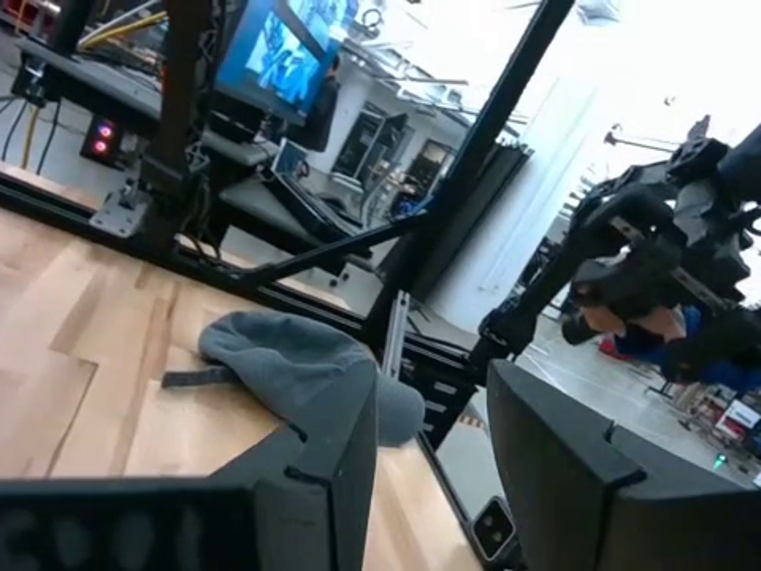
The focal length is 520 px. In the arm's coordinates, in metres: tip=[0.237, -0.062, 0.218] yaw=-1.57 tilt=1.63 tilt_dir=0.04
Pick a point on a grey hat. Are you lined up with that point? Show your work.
Grey hat: pixel (282, 375)
Where the gripper would land if lowered straight down: below the image
Gap right in the image ≈ -0.023 m
Gap up in the image ≈ 0.324 m
Image right, in the arm's axes = (cos(yaw), sin(yaw)) = (cos(-1.57), sin(-1.57)) = (0.001, -1.000)
Image up, in the arm's axes = (-sin(yaw), cos(yaw)) = (1.000, 0.001)
Move = gap right × image right + gap up × image up = -0.023 × (0.001, -1.000) + 0.324 × (1.000, 0.001) = (0.324, 0.023) m
Goal = tip + move = (0.237, -0.062) + (0.324, 0.023) = (0.561, -0.039) m
Length of the move = √(0.324² + 0.023²) = 0.325 m
Lined up (within 0.02 m)? 0.325 ≥ 0.02, so no
